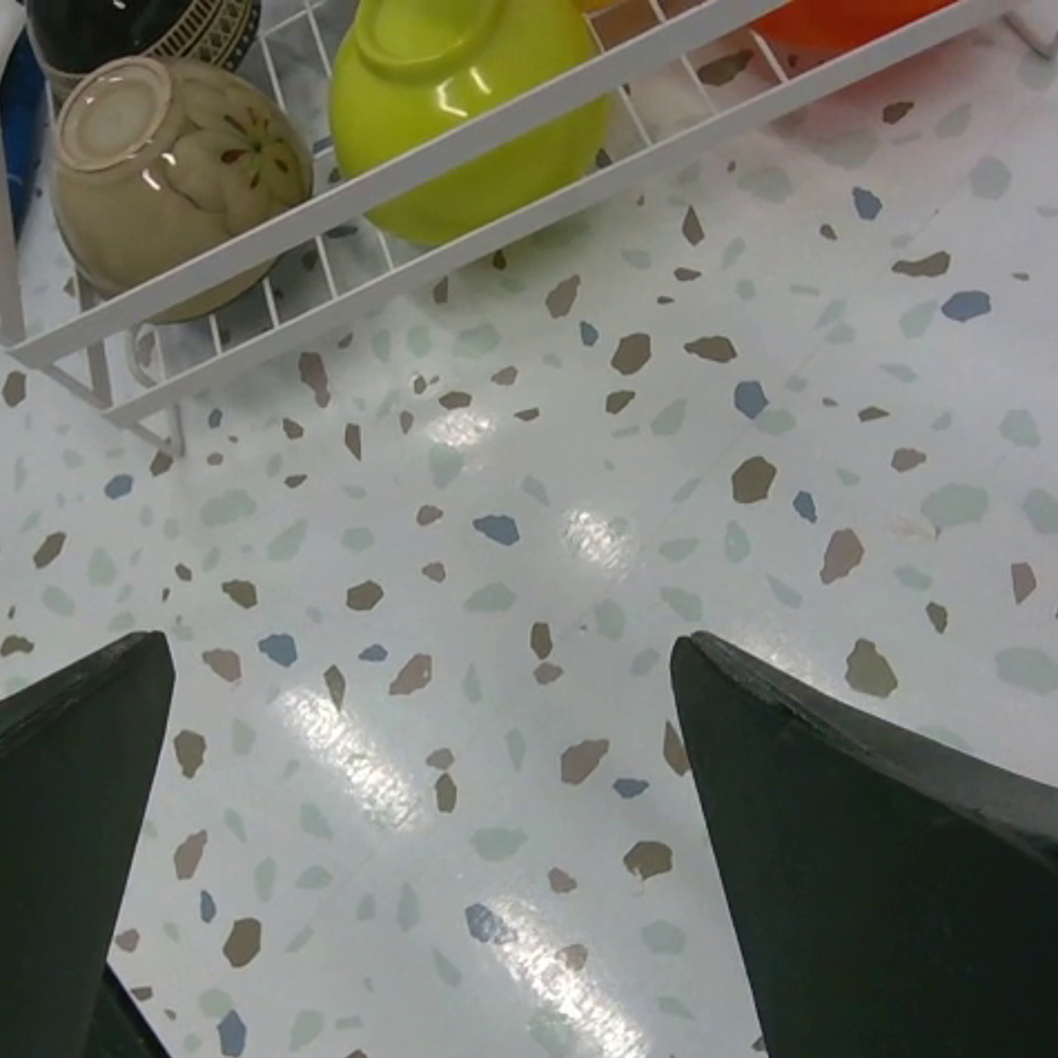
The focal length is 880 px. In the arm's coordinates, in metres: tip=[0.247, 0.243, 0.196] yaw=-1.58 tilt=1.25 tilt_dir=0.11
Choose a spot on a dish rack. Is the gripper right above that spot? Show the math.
Dish rack: at (297, 65)
Spot straight below the gripper: (588, 765)
Offset right in the image ≈ -0.124 m
Offset up in the image ≈ 0.359 m
Image right, in the arm's axes = (cos(yaw), sin(yaw)) = (cos(-1.58), sin(-1.58)) = (-0.009, -1.000)
Image up, in the arm's axes = (-sin(yaw), cos(yaw)) = (1.000, -0.009)
Move = offset right · image right + offset up · image up = -0.124 · (-0.009, -1.000) + 0.359 · (1.000, -0.009) = (0.360, 0.121) m
Goal = tip + move = (0.247, 0.243) + (0.360, 0.121) = (0.607, 0.364) m
Length of the move = √(0.360² + 0.121²) = 0.380 m
Lined up (within 0.02 m)? 0.380 ≥ 0.02, so no
